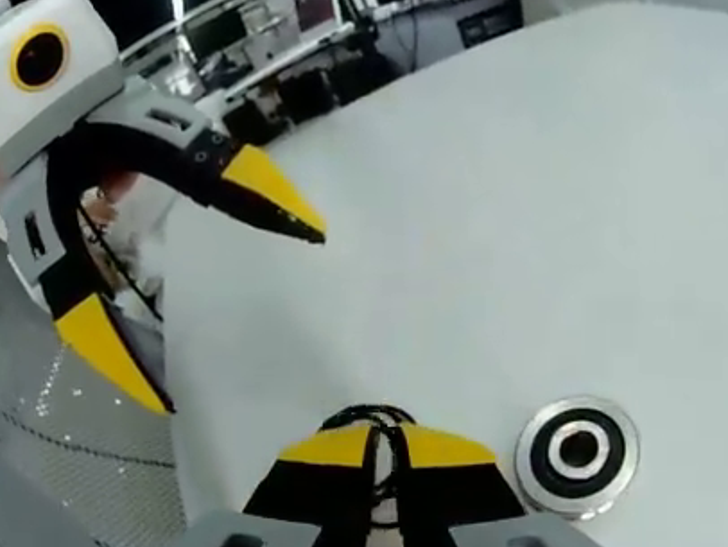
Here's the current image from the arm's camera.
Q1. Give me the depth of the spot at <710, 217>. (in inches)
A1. Approx. 5.7 in

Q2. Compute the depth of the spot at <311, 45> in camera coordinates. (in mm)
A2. Approx. 534 mm

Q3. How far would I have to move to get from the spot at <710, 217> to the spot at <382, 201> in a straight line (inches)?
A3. Approx. 9.1 in

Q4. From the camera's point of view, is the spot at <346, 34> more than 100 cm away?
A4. No

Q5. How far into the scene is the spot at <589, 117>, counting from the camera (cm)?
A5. Approx. 26.4 cm

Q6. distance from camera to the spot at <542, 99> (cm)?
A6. Approx. 31.8 cm

